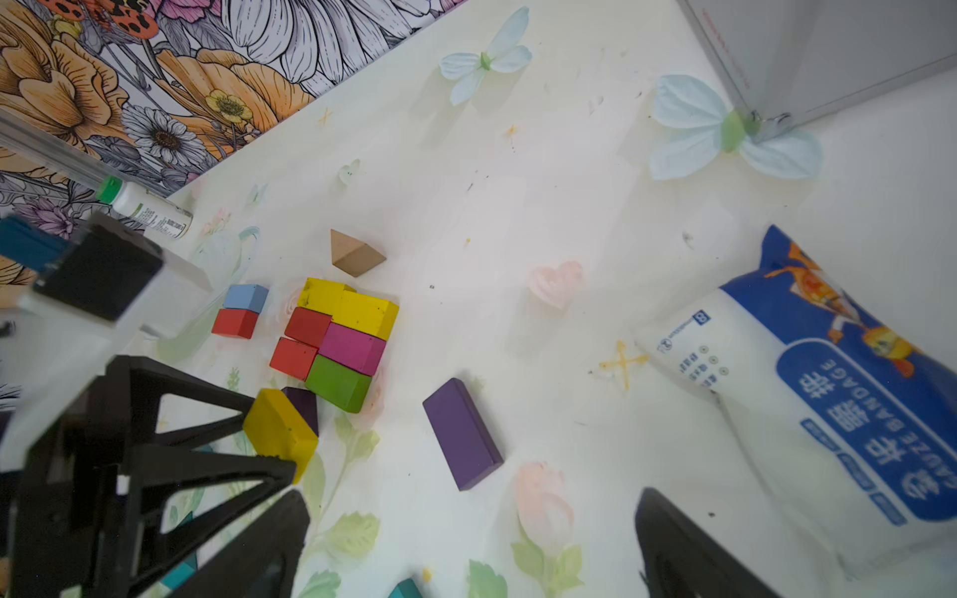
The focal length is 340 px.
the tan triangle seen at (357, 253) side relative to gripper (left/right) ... left
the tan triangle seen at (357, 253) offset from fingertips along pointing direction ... 23.1 centimeters
